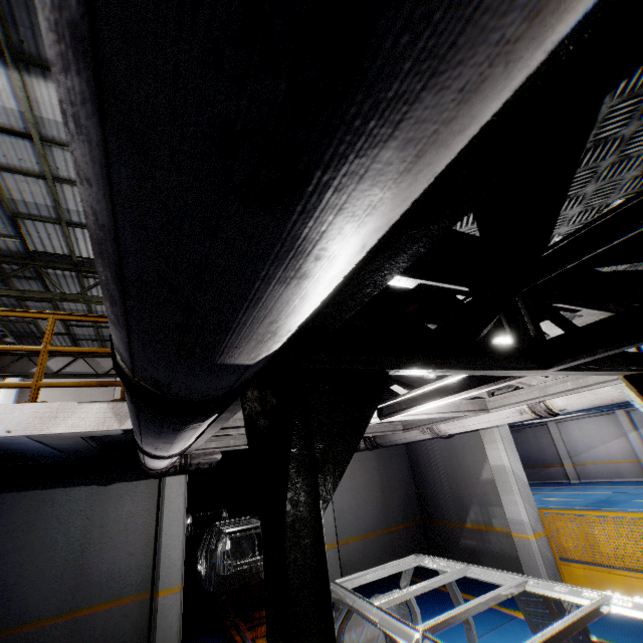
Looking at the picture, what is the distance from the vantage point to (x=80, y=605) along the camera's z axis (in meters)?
6.25

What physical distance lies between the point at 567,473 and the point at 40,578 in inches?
1039

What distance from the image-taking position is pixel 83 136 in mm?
337

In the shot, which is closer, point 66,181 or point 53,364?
point 66,181

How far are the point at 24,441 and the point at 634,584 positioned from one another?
33.5ft

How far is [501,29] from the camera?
0.71 ft

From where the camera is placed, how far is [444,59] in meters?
0.22

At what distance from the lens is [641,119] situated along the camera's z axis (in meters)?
1.42

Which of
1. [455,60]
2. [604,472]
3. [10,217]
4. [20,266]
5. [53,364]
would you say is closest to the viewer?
[455,60]

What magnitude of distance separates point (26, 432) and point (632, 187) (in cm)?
620

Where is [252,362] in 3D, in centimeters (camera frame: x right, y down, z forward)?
(-17, 10, 79)

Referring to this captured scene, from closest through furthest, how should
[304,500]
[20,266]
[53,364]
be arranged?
[304,500] → [20,266] → [53,364]

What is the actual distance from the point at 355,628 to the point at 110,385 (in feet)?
15.4

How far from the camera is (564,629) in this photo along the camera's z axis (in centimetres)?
210

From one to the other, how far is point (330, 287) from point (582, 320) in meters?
4.43

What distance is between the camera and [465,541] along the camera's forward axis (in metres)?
8.67

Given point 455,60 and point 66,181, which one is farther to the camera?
point 66,181

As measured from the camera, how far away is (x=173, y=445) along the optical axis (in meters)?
2.01

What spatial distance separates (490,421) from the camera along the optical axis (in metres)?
4.96

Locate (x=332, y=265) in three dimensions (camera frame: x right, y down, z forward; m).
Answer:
(0.01, -0.08, 0.45)

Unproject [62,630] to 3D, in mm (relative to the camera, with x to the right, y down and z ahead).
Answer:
(-4841, 5781, 6016)

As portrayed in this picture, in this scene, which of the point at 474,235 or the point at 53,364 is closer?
the point at 474,235

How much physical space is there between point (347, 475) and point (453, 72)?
34.8 feet
